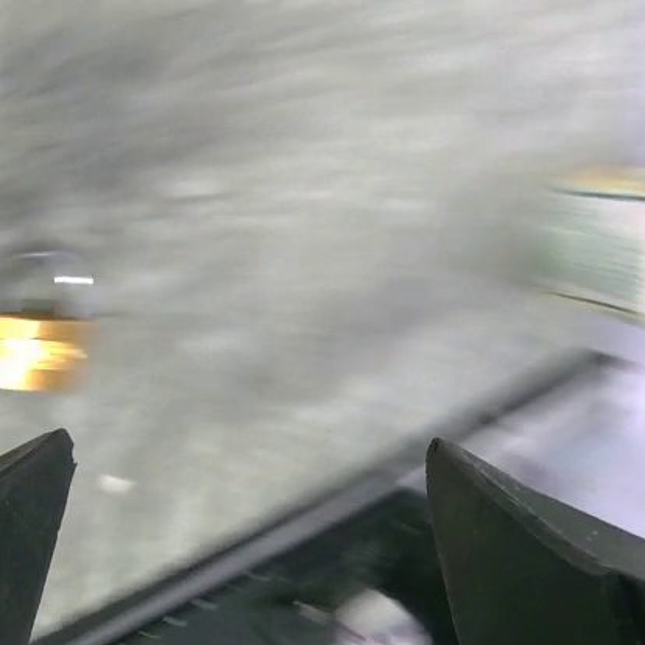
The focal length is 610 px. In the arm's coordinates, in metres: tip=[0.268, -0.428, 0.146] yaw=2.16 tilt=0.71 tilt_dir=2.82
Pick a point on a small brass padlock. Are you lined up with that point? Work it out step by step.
Small brass padlock: at (33, 338)
Where the gripper would land if it went straight down: (69, 288)
Error right in the picture ≈ -0.019 m
Error up in the picture ≈ -0.015 m
Picture right, in the arm's axes = (cos(yaw), sin(yaw)) = (cos(2.16), sin(2.16)) = (-0.556, 0.831)
Picture up, in the arm's axes = (-sin(yaw), cos(yaw)) = (-0.831, -0.556)
Move = error right × picture right + error up × picture up = -0.019 × (-0.556, 0.831) + (-0.015) × (-0.831, -0.556) = (0.023, -0.007) m
Goal = tip + move = (0.268, -0.428) + (0.023, -0.007) = (0.291, -0.435) m
Distance to move = √(0.023² + (-0.007)²) = 0.024 m
Lined up (within 0.02 m)? 0.024 ≥ 0.02, so no
